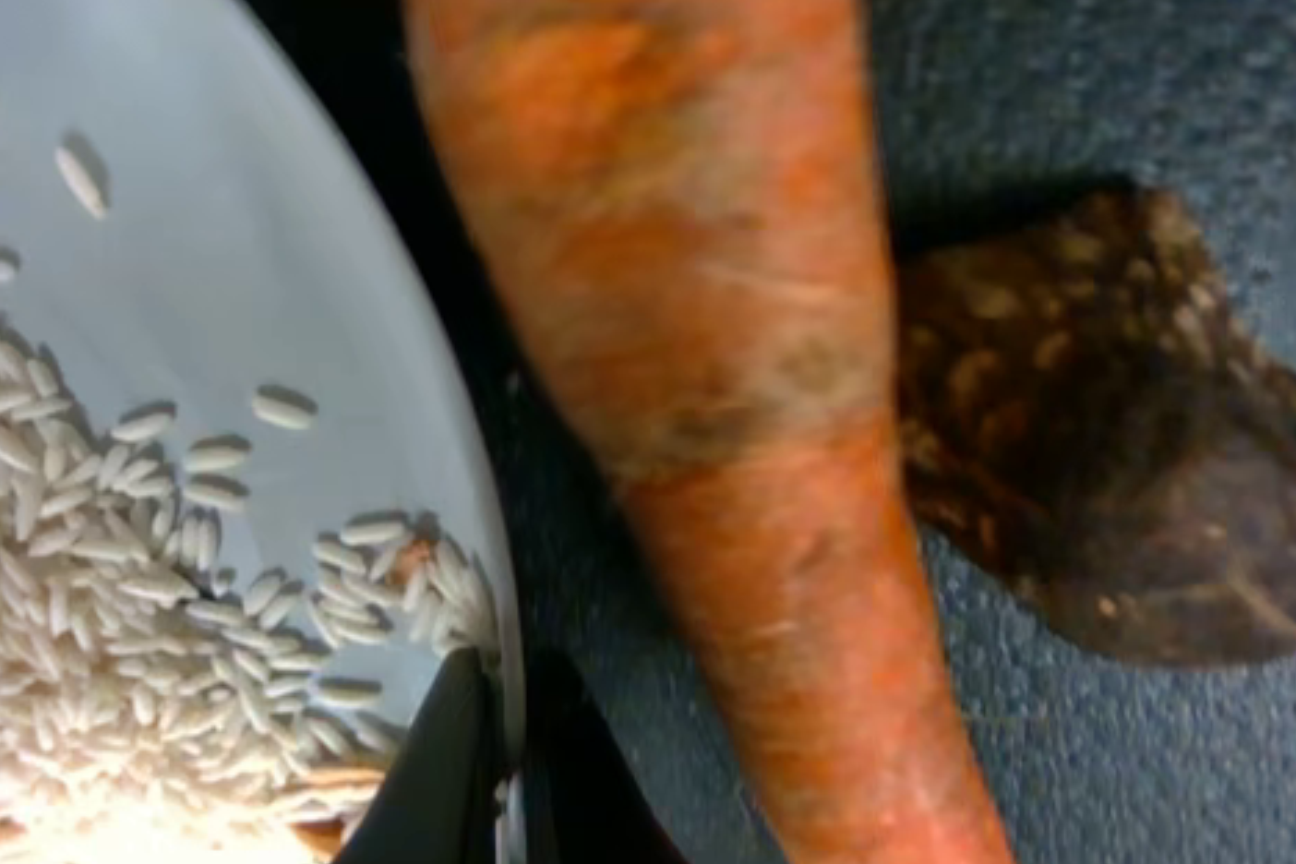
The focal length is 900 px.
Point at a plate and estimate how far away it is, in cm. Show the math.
Pixel: (236, 289)
Edges: (41, 343), (300, 85)
Apparent size = √((300 − 41)² + (343 − 85)²) = 366 px
Actual size ≈ 3.7 cm
Depth = focal length × actual size ÷ apparent size = 900 × 3.7 ÷ 366 = 9.1 cm
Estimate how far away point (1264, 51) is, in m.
0.074
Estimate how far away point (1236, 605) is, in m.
0.065
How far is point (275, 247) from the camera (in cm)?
8.8
